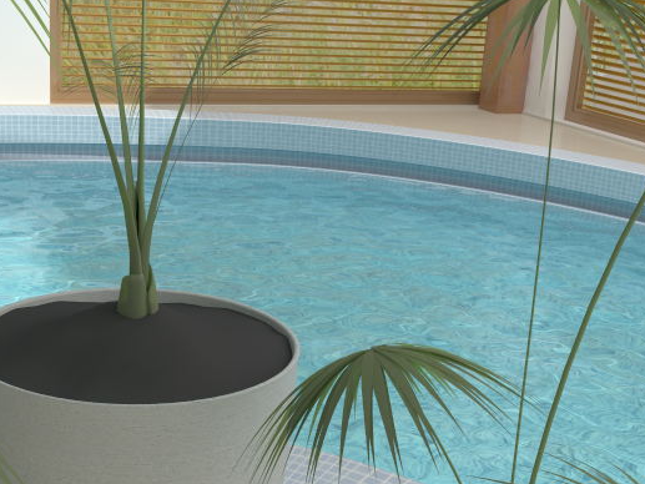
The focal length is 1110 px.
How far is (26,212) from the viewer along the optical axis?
6616 mm

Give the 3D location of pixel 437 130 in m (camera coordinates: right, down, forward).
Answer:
(0.94, -0.91, 9.07)

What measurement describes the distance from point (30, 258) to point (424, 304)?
80.4 inches

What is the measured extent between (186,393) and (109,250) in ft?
13.4

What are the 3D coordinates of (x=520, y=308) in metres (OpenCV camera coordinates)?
(0.99, 0.33, 5.51)

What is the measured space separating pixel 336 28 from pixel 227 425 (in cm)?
1416

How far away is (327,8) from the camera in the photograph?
396 inches

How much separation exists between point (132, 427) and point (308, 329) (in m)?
3.09

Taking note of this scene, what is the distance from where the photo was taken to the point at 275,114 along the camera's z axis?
9260 millimetres

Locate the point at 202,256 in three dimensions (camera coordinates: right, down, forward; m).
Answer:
(-0.65, 0.08, 6.00)

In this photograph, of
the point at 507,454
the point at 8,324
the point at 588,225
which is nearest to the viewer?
the point at 8,324

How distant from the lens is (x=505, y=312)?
544 centimetres

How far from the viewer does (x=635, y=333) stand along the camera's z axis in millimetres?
5269

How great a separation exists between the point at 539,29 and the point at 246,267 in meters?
5.26

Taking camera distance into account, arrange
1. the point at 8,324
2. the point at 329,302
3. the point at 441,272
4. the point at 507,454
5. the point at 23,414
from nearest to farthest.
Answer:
the point at 23,414
the point at 8,324
the point at 507,454
the point at 329,302
the point at 441,272

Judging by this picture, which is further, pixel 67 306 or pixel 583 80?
pixel 583 80

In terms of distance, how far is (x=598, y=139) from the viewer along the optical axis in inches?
364

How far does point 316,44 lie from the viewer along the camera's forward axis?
625 inches

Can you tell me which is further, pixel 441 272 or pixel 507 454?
pixel 441 272

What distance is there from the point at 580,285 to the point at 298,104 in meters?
4.43

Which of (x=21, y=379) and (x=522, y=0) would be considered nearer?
(x=21, y=379)

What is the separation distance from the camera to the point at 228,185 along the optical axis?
773 centimetres

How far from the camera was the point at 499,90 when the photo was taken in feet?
33.4
